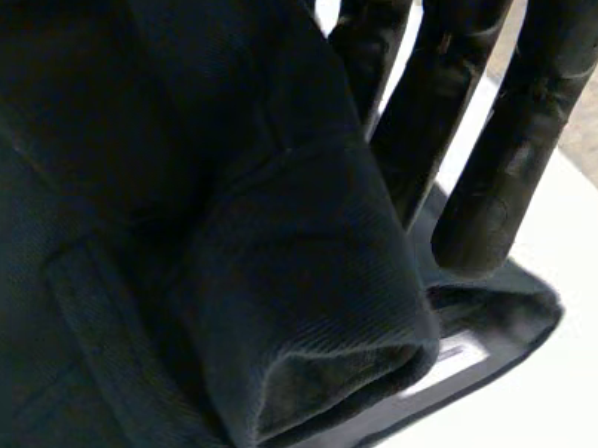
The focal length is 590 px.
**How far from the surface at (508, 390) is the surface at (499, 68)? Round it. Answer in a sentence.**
The real-world distance between the surface at (499, 68) and the surface at (508, 390) is approximately 0.47 m.

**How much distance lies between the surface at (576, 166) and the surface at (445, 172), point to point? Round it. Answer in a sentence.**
Taking depth into account, the surface at (576, 166) and the surface at (445, 172) are 0.29 m apart.

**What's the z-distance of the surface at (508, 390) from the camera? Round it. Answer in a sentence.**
From the viewpoint of this photo, the surface at (508, 390) is 0.28 m away.

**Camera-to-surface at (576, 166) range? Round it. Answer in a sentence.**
The z-distance from the camera to the surface at (576, 166) is 0.63 m.

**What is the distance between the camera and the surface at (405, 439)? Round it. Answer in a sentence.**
The camera's distance to the surface at (405, 439) comes out to 0.22 m.

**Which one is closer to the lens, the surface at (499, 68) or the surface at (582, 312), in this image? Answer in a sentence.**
In this photo, of the surface at (499, 68) and the surface at (582, 312), the one closer to the camera is the surface at (582, 312).

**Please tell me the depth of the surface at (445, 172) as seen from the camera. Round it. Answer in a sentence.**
The surface at (445, 172) is at a depth of 0.41 m.

